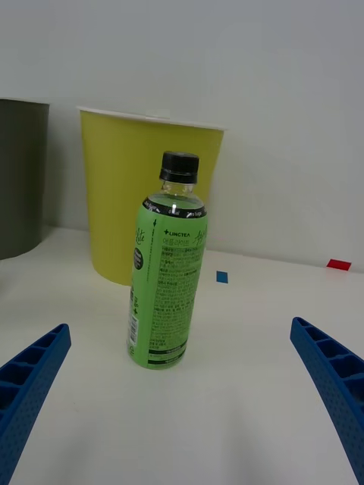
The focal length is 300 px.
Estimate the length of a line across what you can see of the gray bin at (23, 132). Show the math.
Actual size ≈ 22.5 cm
Edges: (24, 101), (24, 251)
Size in the image = 251 − 101 = 150 px
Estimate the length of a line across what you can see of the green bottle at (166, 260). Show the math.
Actual size ≈ 6.1 cm
Edges: (133, 258), (201, 263)
Size in the image = √((201 − 133)² + (263 − 258)²) = 68 px
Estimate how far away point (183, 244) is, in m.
0.243
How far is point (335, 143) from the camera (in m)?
0.503
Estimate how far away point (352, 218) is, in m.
0.555
